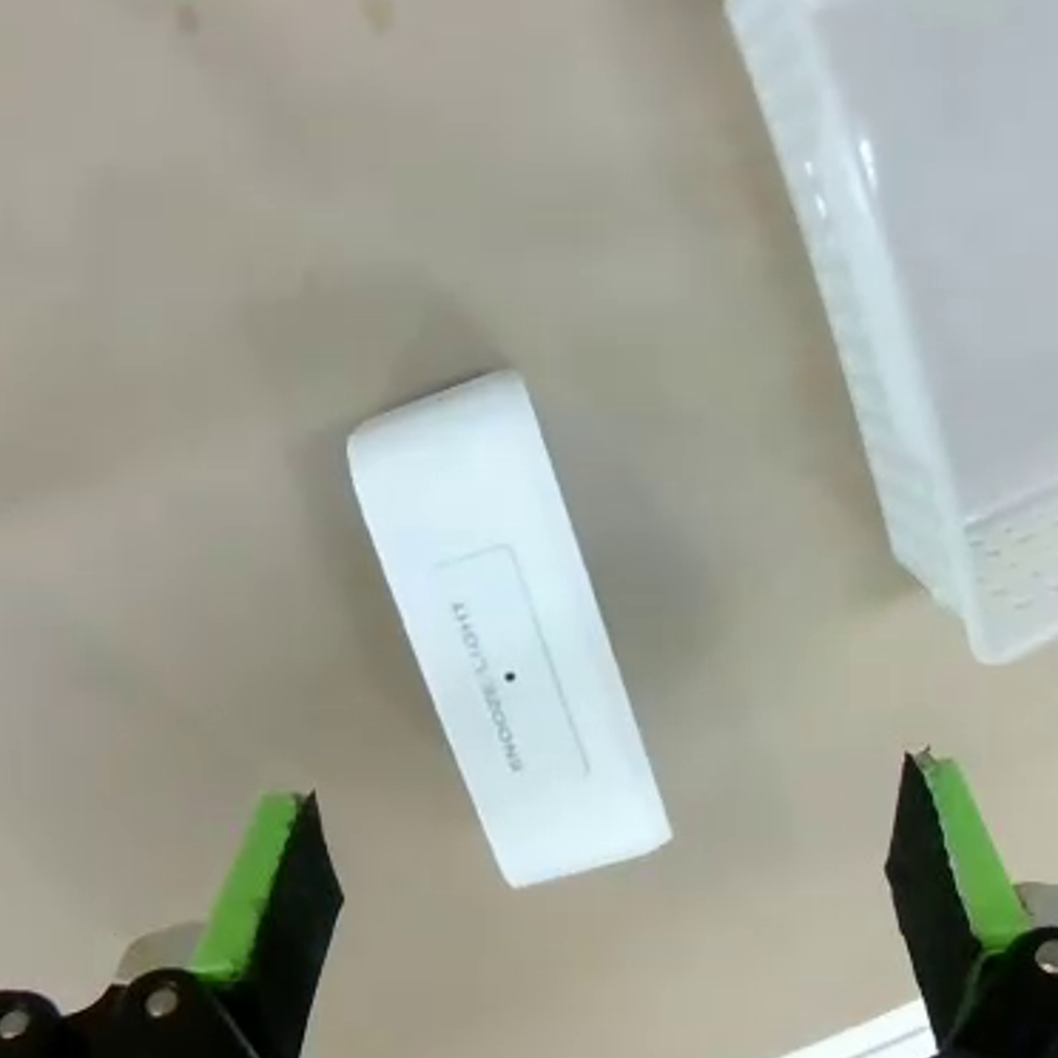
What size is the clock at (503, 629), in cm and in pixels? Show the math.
Actual size ≈ 13.4 cm
Opposite edges: (426, 397), (585, 872)
Apparent size = √((585 - 426)² + (872 - 397)²) = 501 px
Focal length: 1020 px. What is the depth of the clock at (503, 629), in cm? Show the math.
Depth = focal length × actual size / apparent size = 1020 × 13.4 / 501 = 27.3 cm
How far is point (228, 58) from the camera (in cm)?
28.2
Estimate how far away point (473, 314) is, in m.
0.31
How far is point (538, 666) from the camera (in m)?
0.26
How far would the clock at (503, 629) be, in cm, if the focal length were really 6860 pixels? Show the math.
Depth = focal length × actual size / apparent size = 6860 × 13.4 / 501 = 183.5 cm
